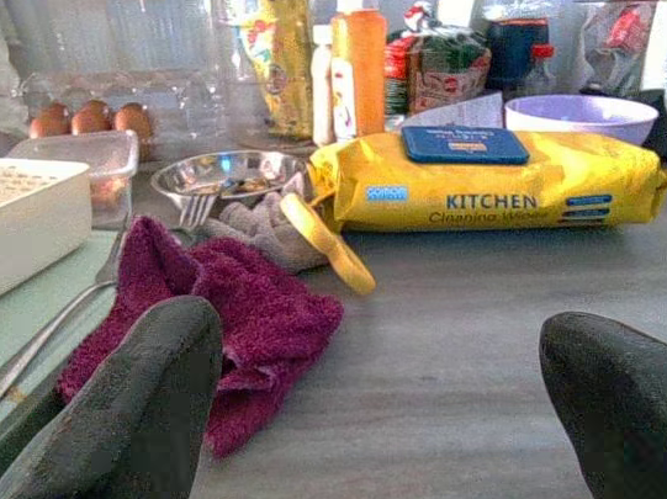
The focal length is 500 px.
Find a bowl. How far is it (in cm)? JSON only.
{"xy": [625, 125], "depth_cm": 42.9}
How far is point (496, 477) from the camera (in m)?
0.194
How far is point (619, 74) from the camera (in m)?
0.560
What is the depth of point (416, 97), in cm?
51.8
